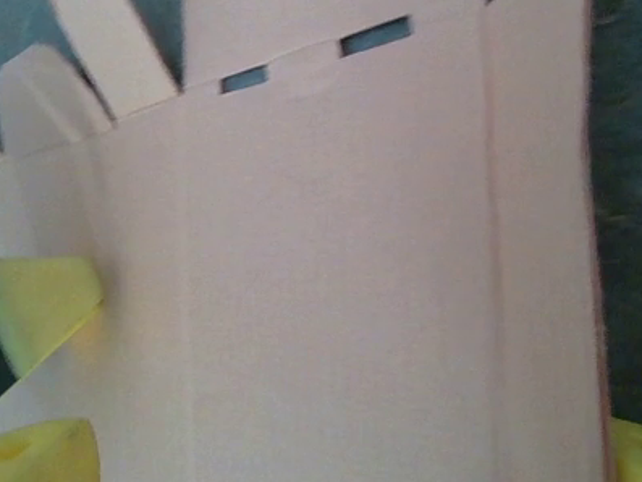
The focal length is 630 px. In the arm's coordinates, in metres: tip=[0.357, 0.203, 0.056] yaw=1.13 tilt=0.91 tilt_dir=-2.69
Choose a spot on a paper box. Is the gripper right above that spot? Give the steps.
Paper box: pixel (353, 312)
Spot straight below the gripper: (462, 404)
Gap right in the image: about -0.027 m
Gap up in the image: about 0.015 m
Image right, in the arm's axes = (cos(yaw), sin(yaw)) = (cos(1.13), sin(1.13)) = (0.427, 0.904)
Image up, in the arm's axes = (-sin(yaw), cos(yaw)) = (-0.904, 0.427)
Move = gap right * image right + gap up * image up = -0.027 * (0.427, 0.904) + 0.015 * (-0.904, 0.427) = (-0.025, -0.018) m
New position = tip + move = (0.357, 0.203) + (-0.025, -0.018) = (0.332, 0.185) m
Length of the move = sqrt((-0.025)^2 + (-0.018)^2) = 0.031 m
Lined up (within 0.02 m)? 0.031 >= 0.02, so no
